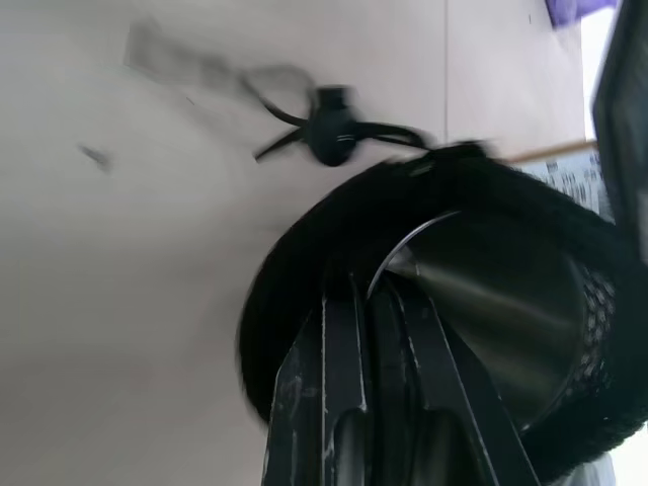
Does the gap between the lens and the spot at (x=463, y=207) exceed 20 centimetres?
no
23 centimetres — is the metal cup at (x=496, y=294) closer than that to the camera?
yes
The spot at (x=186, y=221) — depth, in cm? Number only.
12.5
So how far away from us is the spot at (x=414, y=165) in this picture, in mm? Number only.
86
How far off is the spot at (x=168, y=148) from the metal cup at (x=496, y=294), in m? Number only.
0.103
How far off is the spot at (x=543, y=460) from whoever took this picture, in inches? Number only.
3.8
